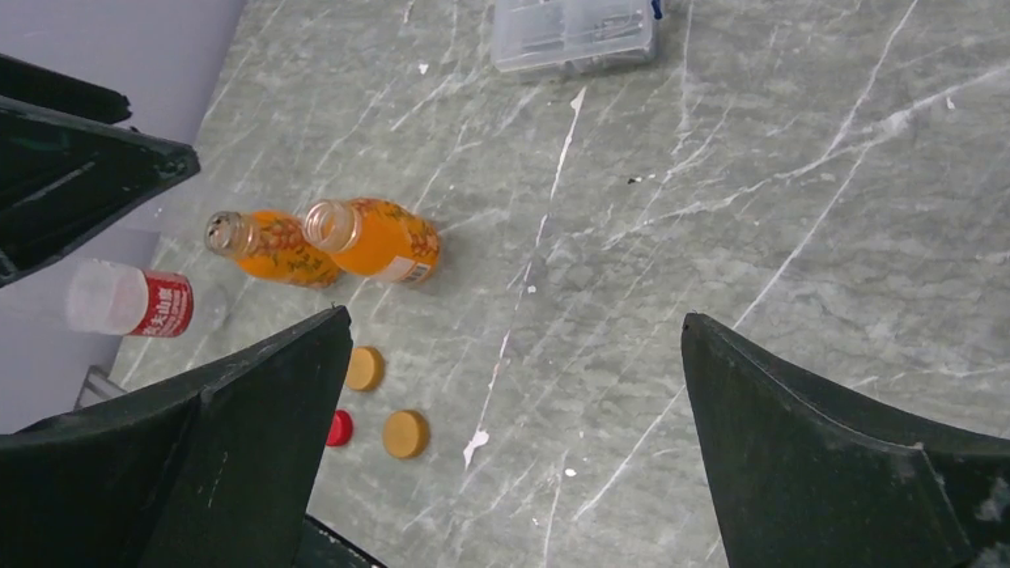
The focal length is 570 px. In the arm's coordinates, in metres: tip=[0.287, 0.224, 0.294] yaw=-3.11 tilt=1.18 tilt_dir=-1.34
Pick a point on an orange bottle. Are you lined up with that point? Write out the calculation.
Orange bottle: at (380, 241)
Where the gripper would land if lowered straight down: (711, 373)
Gap right in the picture ~ -0.228 m
Gap up in the picture ~ 0.103 m
Picture right, in the arm's axes = (cos(yaw), sin(yaw)) = (cos(-3.11), sin(-3.11)) = (-1.000, -0.032)
Picture up, in the arm's axes = (-sin(yaw), cos(yaw)) = (0.032, -1.000)
Move = gap right * picture right + gap up * picture up = -0.228 * (-1.000, -0.032) + 0.103 * (0.032, -1.000) = (0.231, -0.096) m
Target = tip + move = (0.287, 0.224) + (0.231, -0.096) = (0.518, 0.128) m
Distance to move = sqrt(0.231**2 + (-0.096)**2) = 0.250 m
Lined up (within 0.02 m)? 0.250 >= 0.02, so no
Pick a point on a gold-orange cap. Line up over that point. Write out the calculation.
Gold-orange cap: at (407, 436)
Where the gripper would land if lowered straight down: (711, 373)
Gap right in the picture ~ -0.247 m
Gap up in the picture ~ -0.045 m
Picture right, in the arm's axes = (cos(yaw), sin(yaw)) = (cos(-3.11), sin(-3.11)) = (-1.000, -0.032)
Picture up, in the arm's axes = (-sin(yaw), cos(yaw)) = (0.032, -1.000)
Move = gap right * picture right + gap up * picture up = -0.247 * (-1.000, -0.032) + (-0.045) * (0.032, -1.000) = (0.246, 0.053) m
Target = tip + move = (0.287, 0.224) + (0.246, 0.053) = (0.533, 0.277) m
Distance to move = sqrt(0.246**2 + 0.053**2) = 0.252 m
Lined up already (within 0.02 m)? 0.252 >= 0.02, so no
